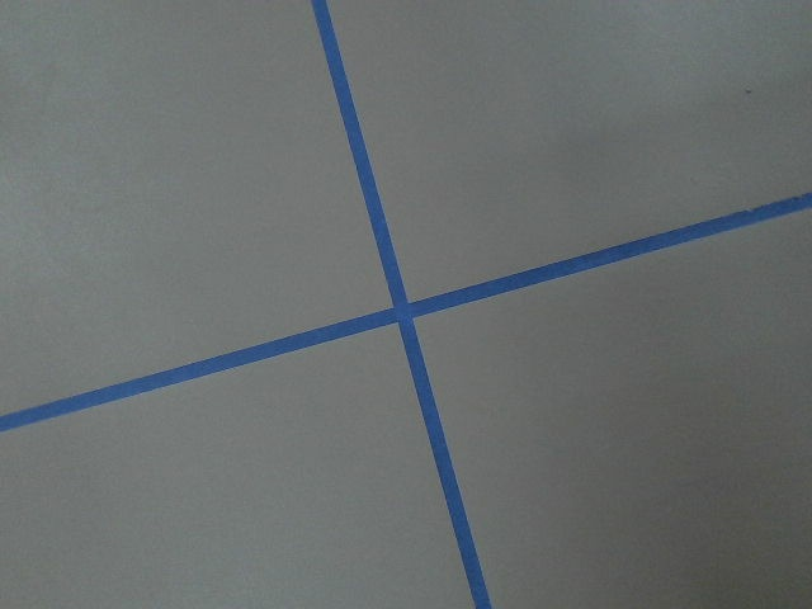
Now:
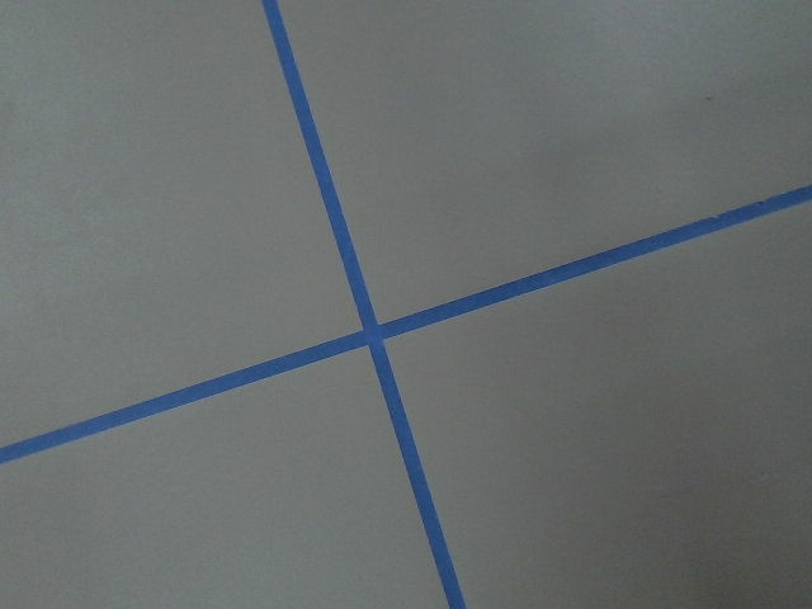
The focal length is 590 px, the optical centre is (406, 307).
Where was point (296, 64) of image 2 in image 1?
[337, 40]
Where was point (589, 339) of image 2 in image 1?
[618, 326]
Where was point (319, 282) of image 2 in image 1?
[351, 258]
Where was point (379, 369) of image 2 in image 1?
[408, 347]
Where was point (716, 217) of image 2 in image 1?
[750, 210]
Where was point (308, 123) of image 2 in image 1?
[347, 100]
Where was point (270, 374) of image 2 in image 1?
[300, 347]
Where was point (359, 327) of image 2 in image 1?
[390, 305]
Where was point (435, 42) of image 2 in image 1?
[477, 24]
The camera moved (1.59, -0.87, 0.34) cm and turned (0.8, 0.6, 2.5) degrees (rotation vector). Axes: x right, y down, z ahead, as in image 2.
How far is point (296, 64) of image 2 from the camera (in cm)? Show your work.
In image 1: (337, 40)
Lens distortion: small
Corrected for the turn = (337, 40) rotated by (-0.8, -0.6, -2.5) degrees = (320, 53)
Shift in x = 320 - 296 = 24 px
Pixels from centre = 320 - 406 = -86 px
Depth = (focal length * move right - pixels from centre * move ahead) / shift = (590 * 1.59 - (-86) * 0.34) / 24 = (938.1 - (-29.24)) / 24 = 967.34 / 24 = 40.3 cm
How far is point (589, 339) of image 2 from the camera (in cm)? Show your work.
In image 1: (618, 326)
Lens distortion: small
Corrected for the turn = (618, 326) rotated by (-0.8, -0.6, -2.5) degrees = (612, 325)
Shift in x = 612 - 589 = 23 px
Pixels from centre = 612 - 406 = 206 px
Depth = (focal length * move right - pixels from centre * move ahead) / shift = (590 * 1.59 - 206 * 0.34) / 23 = (938.1 - 70.04) / 23 = 868.06 / 23 = 37.7 cm
